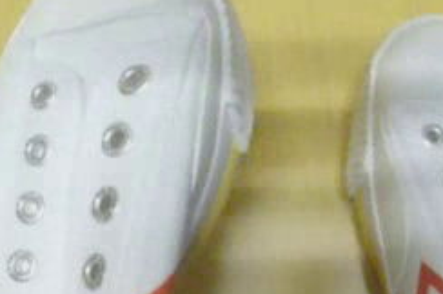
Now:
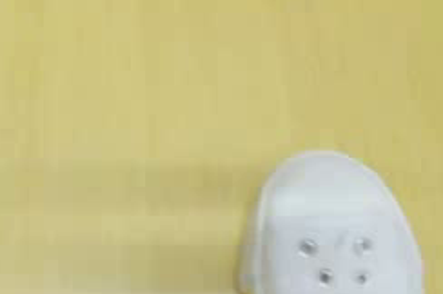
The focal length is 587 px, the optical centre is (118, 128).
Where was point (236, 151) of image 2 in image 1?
[337, 23]
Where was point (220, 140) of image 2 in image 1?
[317, 11]
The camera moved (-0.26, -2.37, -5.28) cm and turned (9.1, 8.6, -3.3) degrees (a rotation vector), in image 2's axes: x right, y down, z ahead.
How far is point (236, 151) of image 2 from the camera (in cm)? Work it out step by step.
Match in image 1: (337, 23)
Lens distortion: too large to triangulate
Depth by eye ≈ 32.1 cm
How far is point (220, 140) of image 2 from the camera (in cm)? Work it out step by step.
Match in image 1: (317, 11)
Lens distortion: too large to triangulate
Depth by eye ≈ 32.6 cm
